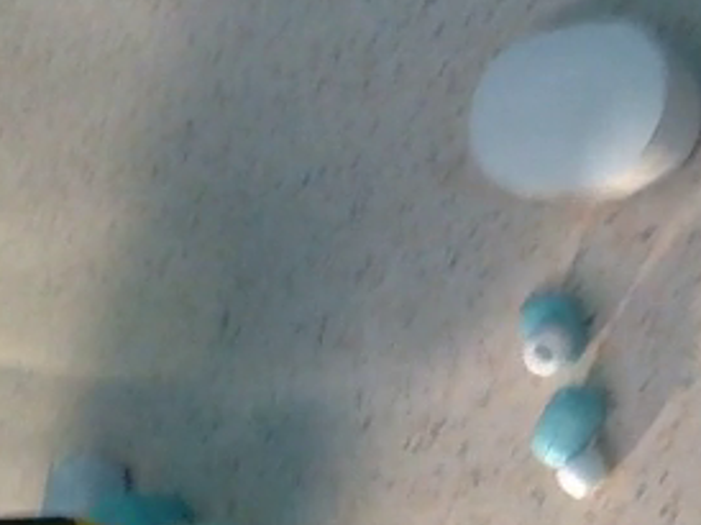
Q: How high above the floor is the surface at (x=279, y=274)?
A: It's 0 millimetres up.
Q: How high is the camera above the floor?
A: The camera is at 220 millimetres.
